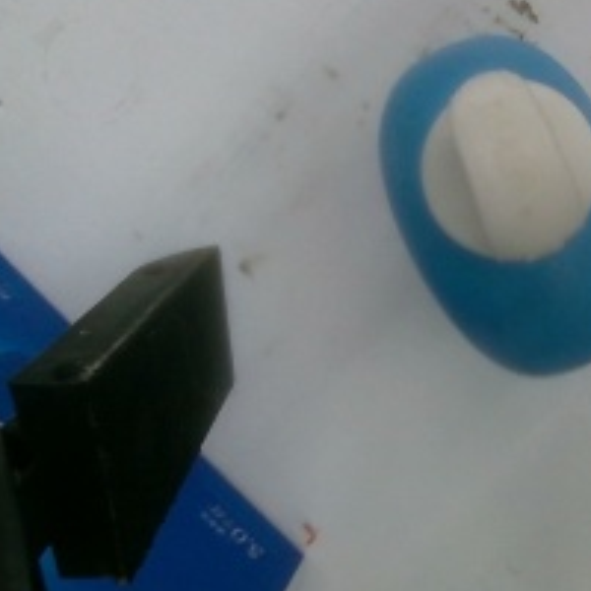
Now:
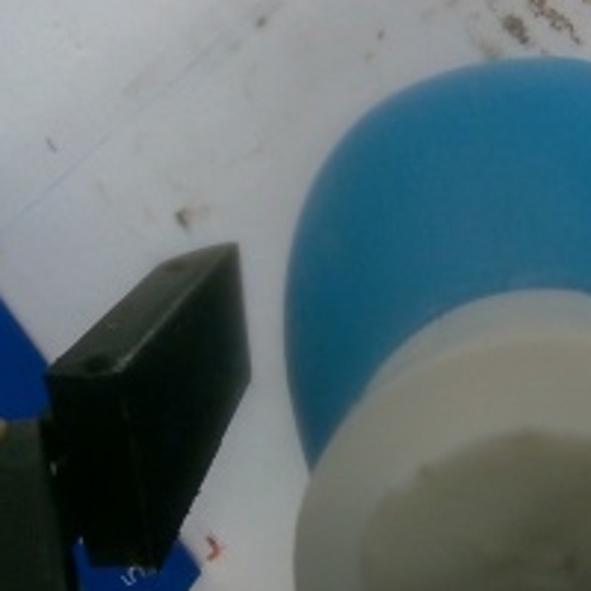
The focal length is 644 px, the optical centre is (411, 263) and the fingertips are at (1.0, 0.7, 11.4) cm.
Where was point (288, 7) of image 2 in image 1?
[297, 102]
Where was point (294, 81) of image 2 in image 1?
[310, 151]
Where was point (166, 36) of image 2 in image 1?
[214, 140]
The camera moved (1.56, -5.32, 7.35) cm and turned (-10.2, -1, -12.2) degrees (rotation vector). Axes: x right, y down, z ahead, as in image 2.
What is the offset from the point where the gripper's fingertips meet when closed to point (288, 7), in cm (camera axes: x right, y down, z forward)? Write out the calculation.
In image 1: (297, 102)
Lens distortion: small
Without the rotation = (297, 102) rotated by (10.2, 1, 12.2) degrees = (353, -47)
Disparity in x = 353 - 288 = 65 px
Pixels from centre = 353 - 411 = -58 px
Depth = (focal length · move right - pixels from centre · move ahead) / disparity = (644 · 1.56 - (-58) · 7.35) / 65 = (1004.64 - (-426.3)) / 65 = 1430.94 / 65 = 22.0 cm
Right of the camera = (x - centre x) · depth / focal length = (288 - 411) · 22.0 / 644 = -4.2 cm
Down from the camera = (y - centre y) · depth / focal length = (7 - 263) · 22.0 / 644 = -8.7 cm
Offset = (right, down, depth) - fingertips = (-4.2, -8.7, 22.0) - (1.0, 0.7, 11.4) = (-5.2, -9.4, 10.6) cm
Between the fingers? no
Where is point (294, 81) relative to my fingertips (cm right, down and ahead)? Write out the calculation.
In image 1: (310, 151)
Lens distortion: small
Without the rotation = (310, 151) rotated by (10.2, 1, 12.2) degrees = (356, 10)
Disparity in y = 10 - 81 = -71 px
Pixels from centre = 10 - 263 = -253 px
Depth = (focal length · move down - pixels from centre · move ahead) / disparity = (644 · (-5.32) - (-253) · 7.35) / (-71) = (-3426.08 - (-1859.55)) / (-71) = -1566.53 / (-71) = 22.1 cm
Right of the camera = (x - centre x) · depth / focal length = (294 - 411) · 22.1 / 644 = -4.0 cm
Down from the camera = (y - centre y) · depth / focal length = (81 - 263) · 22.1 / 644 = -6.2 cm
Offset = (right, down, depth) - fingertips = (-4.0, -6.2, 22.1) - (1.0, 0.7, 11.4) = (-5.0, -6.9, 10.7) cm
Between the fingers? no
